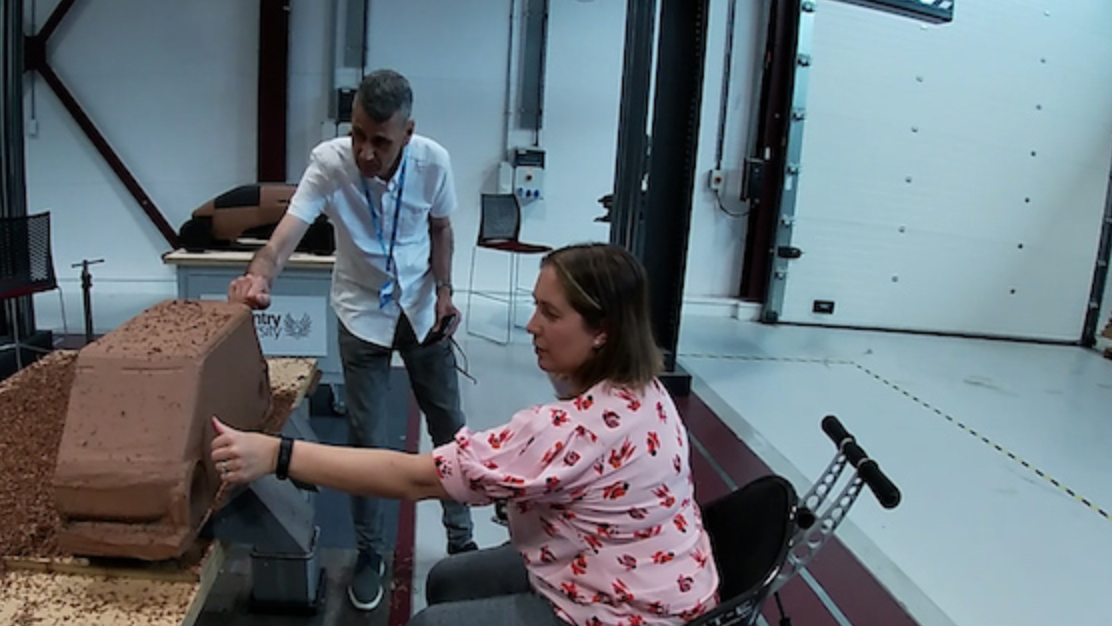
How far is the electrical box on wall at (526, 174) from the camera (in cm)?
690.8
